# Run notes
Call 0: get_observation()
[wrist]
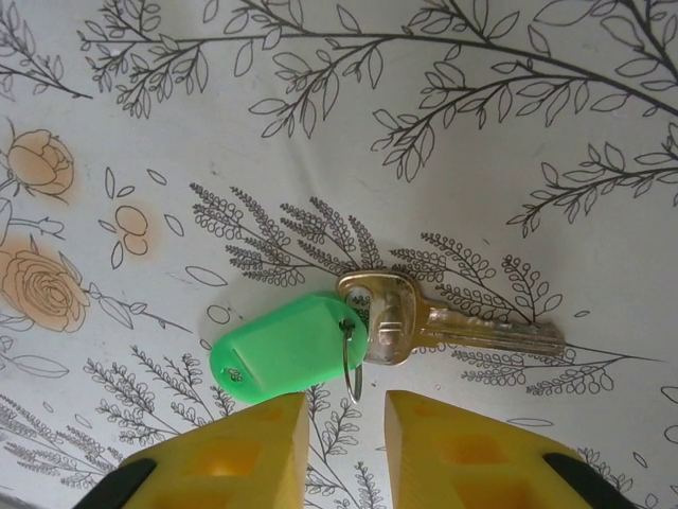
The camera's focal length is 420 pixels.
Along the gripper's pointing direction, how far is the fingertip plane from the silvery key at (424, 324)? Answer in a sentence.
That'd be 1.3 cm.

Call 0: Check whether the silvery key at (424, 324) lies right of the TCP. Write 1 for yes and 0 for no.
1

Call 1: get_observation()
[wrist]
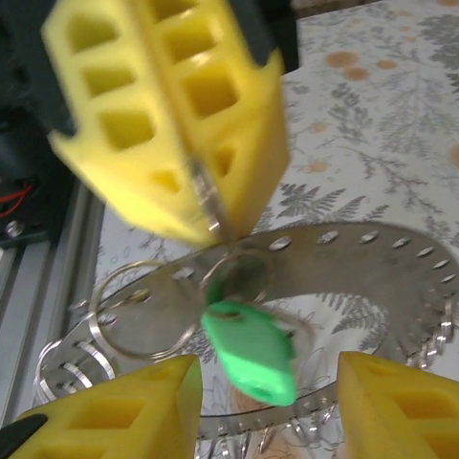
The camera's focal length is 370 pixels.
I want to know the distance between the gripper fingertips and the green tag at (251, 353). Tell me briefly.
Around 0.7 cm, I'd say.

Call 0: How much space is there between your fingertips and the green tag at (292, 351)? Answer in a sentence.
It measures 2.2 cm.

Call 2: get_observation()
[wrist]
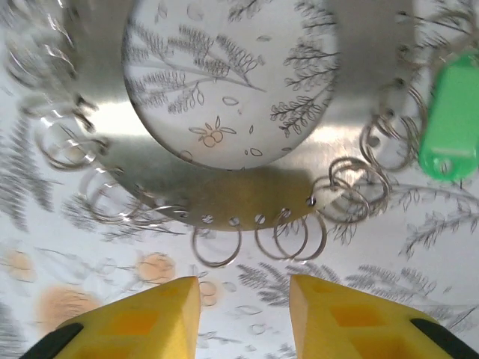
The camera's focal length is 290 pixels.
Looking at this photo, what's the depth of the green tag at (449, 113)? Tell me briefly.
Somewhere near 11.2 cm.

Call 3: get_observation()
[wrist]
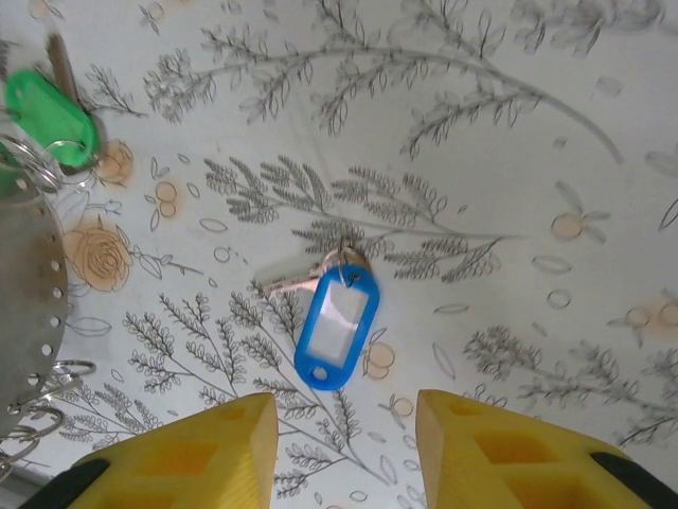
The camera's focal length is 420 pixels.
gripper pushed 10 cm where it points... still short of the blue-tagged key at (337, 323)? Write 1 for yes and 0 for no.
0

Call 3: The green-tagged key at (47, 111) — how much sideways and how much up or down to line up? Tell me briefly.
Approximately 11.5 cm to the left and 5.5 cm up.

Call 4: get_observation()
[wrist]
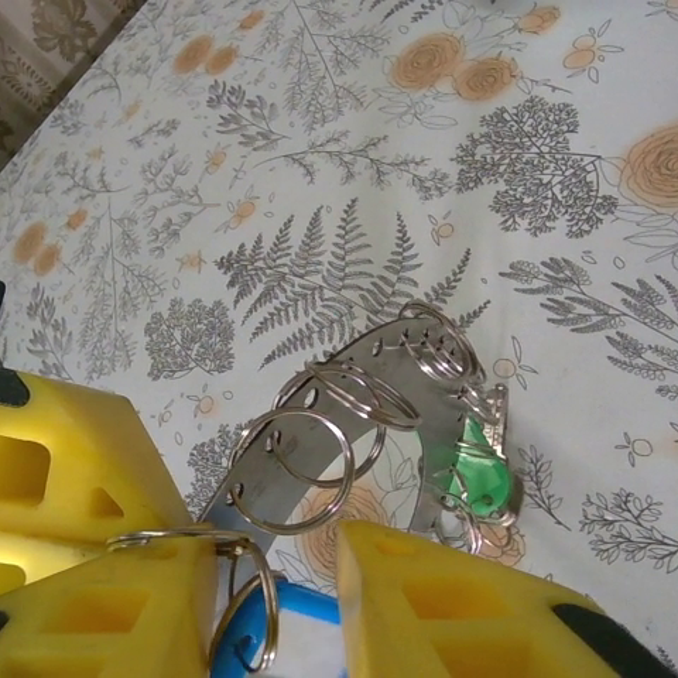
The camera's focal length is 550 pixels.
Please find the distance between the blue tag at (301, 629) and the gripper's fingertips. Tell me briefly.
Close to 14.2 cm.

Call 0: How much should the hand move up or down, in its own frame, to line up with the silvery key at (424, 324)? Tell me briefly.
Target offset 1.5 cm up.

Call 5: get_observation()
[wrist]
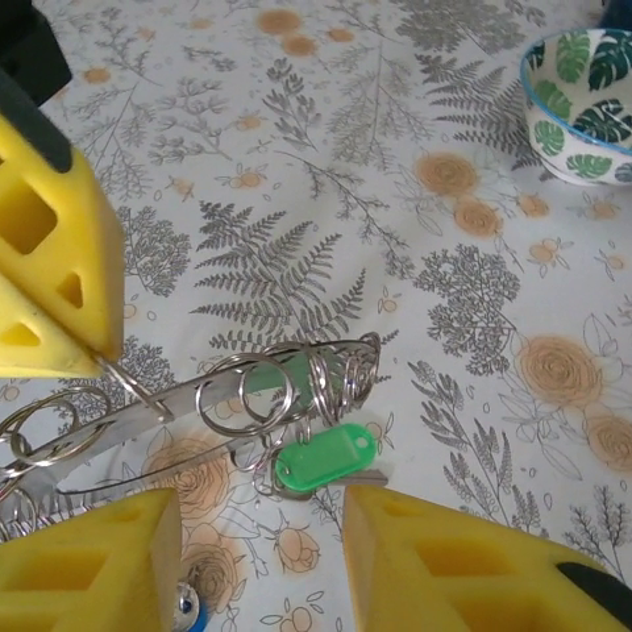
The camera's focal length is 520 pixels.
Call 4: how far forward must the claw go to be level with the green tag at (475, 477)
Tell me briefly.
Around 8.2 cm forward.

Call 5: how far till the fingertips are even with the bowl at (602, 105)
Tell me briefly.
30.5 cm more.

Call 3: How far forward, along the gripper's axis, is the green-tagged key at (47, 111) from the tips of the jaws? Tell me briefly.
Around 9.8 cm forward.

